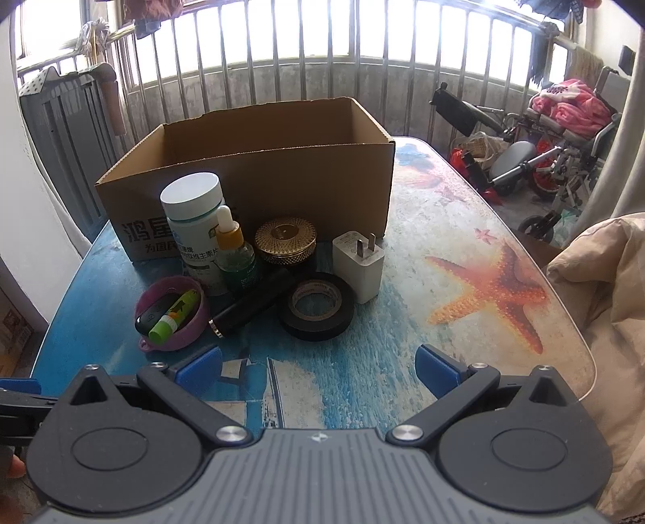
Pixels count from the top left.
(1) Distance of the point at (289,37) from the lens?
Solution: 118.3cm
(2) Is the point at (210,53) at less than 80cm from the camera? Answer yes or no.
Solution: no
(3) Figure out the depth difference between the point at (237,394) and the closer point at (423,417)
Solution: 13.8cm
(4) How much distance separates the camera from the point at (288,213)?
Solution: 28.4cm
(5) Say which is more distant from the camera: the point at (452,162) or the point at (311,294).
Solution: the point at (452,162)
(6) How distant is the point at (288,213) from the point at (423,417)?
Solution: 24.7cm
